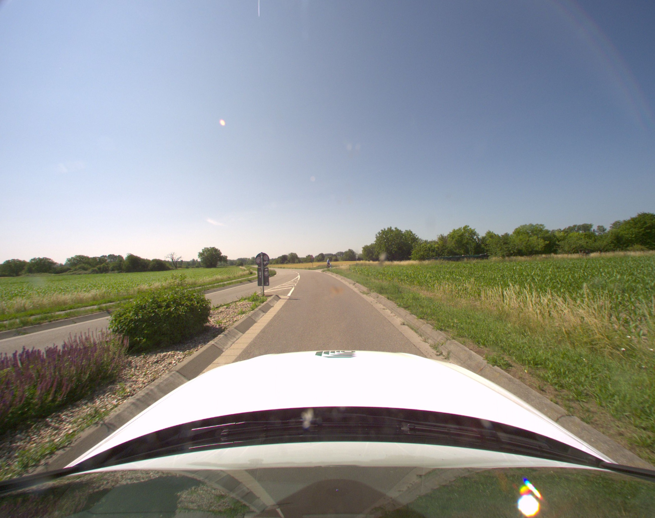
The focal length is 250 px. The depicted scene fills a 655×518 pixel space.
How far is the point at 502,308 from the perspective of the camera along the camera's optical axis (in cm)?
600

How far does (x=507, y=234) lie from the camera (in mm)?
47739

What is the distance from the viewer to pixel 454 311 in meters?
6.13

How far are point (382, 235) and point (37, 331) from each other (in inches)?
2629

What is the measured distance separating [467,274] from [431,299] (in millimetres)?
11869

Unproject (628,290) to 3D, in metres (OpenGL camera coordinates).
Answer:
(10.49, -1.14, -8.67)

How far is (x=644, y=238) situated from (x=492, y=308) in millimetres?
80037

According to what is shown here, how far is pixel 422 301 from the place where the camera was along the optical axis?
7372 millimetres

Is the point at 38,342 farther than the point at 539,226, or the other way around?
the point at 539,226

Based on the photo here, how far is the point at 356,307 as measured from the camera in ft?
25.0

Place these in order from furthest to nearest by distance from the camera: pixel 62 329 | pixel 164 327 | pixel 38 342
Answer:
pixel 62 329, pixel 38 342, pixel 164 327

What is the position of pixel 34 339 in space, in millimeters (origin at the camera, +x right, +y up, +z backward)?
(-6970, -1887, -5737)

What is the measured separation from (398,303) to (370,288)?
4248 mm

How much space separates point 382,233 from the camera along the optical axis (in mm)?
69718

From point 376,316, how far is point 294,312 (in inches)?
93.4

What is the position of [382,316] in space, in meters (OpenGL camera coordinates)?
(1.34, -1.54, -6.53)

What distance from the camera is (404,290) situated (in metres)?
9.72

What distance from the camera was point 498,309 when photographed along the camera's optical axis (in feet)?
19.7

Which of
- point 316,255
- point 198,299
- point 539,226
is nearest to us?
point 198,299

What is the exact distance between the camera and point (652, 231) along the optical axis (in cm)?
5383

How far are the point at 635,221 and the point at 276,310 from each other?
85054mm

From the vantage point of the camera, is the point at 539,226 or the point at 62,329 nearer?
the point at 62,329

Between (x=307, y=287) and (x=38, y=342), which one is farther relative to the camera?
(x=307, y=287)
